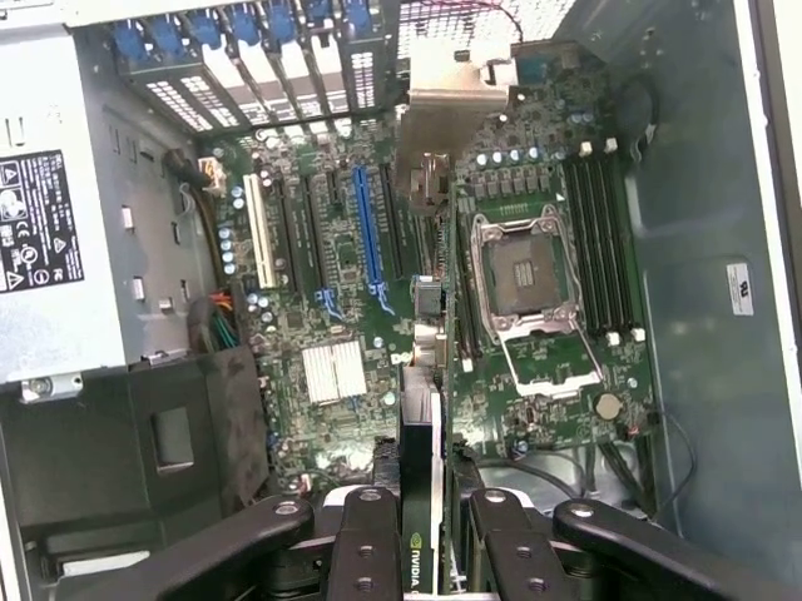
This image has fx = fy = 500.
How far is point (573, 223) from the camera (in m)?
0.388
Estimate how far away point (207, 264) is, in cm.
36.8
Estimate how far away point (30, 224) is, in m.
0.235
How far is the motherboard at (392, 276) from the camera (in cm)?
38.7
